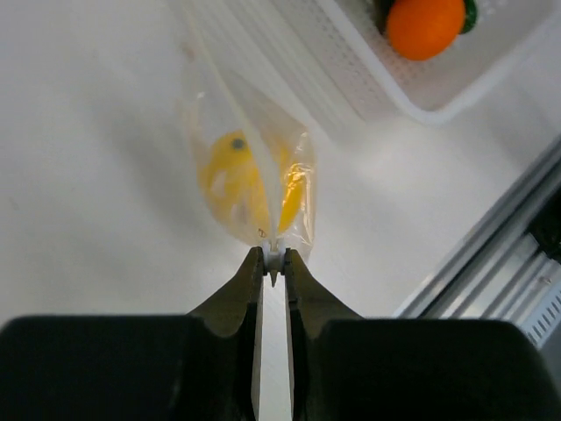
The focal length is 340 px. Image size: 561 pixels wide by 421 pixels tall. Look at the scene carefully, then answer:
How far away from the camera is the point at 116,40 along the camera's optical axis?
1.074 feet

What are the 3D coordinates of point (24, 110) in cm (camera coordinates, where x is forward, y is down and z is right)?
(29.9, -9.1, -22.7)

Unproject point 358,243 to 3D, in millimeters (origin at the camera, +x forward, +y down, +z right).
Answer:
(371, 32, 84)

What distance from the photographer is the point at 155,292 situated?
1.016ft

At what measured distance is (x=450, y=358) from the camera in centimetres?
3.1

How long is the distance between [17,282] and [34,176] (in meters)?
0.09

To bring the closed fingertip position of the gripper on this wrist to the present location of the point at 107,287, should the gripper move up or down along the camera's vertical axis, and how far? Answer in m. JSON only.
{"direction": "down", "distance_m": 0.046}

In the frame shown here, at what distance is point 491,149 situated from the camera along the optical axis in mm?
440

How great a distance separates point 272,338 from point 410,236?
19.3cm

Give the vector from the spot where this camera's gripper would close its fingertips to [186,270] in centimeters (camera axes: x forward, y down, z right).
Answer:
(17.0, 3.4, -8.7)

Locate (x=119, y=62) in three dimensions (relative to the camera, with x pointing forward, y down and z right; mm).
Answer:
(326, -145, -156)

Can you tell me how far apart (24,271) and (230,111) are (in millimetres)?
233

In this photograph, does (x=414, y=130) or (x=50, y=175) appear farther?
(x=414, y=130)

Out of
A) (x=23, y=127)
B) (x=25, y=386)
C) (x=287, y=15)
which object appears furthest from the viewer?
(x=287, y=15)

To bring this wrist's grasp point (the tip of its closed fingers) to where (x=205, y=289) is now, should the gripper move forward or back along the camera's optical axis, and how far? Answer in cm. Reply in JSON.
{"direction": "forward", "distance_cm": 17.3}

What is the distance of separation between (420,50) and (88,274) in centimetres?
39.9

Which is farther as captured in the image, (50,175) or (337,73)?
(337,73)

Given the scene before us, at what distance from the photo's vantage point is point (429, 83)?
15.65 inches

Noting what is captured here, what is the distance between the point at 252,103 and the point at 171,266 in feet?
0.60

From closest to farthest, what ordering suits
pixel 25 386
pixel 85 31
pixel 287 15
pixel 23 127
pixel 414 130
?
pixel 25 386 → pixel 23 127 → pixel 85 31 → pixel 287 15 → pixel 414 130

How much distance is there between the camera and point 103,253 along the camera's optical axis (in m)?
0.30

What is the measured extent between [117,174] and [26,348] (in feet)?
1.03

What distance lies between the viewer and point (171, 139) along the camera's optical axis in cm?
33.1

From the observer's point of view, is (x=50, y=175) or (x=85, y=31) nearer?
(x=50, y=175)

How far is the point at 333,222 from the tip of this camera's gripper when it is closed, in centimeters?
22.5

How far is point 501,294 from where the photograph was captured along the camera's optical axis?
0.41m

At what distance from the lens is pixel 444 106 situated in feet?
0.97
